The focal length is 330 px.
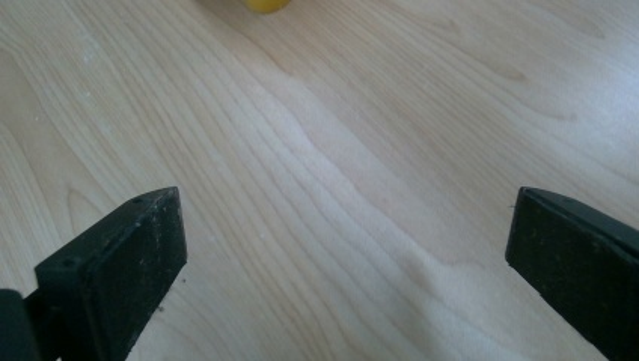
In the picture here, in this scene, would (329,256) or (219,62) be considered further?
(219,62)

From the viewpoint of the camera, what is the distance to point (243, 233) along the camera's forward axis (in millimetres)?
154

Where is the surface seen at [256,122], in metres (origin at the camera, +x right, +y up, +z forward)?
(-0.033, 0.031, 0.175)

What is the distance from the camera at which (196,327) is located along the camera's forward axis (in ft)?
0.46

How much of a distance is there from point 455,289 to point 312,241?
66 millimetres

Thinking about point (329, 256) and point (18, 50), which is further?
point (18, 50)

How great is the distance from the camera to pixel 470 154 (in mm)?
163

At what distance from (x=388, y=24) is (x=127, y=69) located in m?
0.16

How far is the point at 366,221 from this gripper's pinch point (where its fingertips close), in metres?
0.04

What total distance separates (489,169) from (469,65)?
0.208 ft

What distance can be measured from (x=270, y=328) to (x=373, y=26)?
17.4 cm

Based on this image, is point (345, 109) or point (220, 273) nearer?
point (220, 273)

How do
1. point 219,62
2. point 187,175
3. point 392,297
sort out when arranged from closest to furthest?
point 392,297, point 187,175, point 219,62

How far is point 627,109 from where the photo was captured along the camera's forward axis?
169mm

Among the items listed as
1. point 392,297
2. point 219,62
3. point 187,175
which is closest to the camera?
point 392,297

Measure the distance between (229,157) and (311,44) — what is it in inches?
3.29

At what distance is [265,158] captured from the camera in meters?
0.17

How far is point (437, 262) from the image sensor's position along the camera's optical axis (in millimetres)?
146

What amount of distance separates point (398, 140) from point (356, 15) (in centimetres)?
8.9

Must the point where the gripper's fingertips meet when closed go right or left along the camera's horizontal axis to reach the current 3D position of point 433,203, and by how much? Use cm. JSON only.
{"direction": "right", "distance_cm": 4.5}

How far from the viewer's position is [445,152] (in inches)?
6.46

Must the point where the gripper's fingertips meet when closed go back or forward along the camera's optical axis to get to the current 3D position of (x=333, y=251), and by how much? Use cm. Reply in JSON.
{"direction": "forward", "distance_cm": 3.7}

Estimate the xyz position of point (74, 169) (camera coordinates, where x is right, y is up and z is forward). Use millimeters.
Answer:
(-127, 6, 169)

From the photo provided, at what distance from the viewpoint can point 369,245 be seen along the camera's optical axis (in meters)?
0.15

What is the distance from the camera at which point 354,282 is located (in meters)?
0.14

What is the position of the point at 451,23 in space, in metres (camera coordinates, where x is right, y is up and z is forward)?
(0.079, 0.094, 0.194)

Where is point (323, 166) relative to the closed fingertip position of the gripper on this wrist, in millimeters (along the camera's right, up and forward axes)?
(-7, 14, 52)
